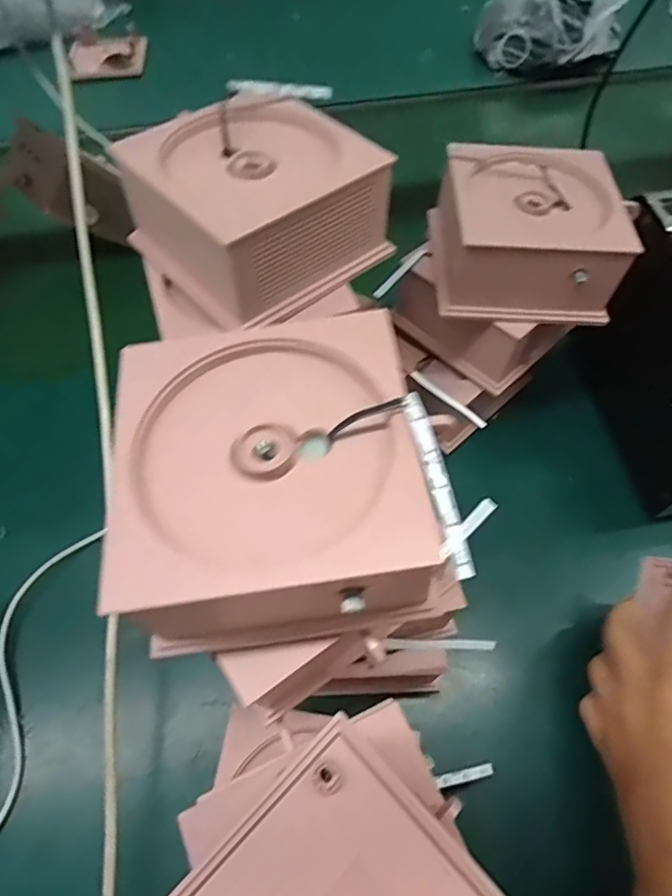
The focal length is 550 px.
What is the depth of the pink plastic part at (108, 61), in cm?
79.2
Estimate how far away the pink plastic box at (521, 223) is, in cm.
36.2
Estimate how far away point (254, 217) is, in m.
0.261
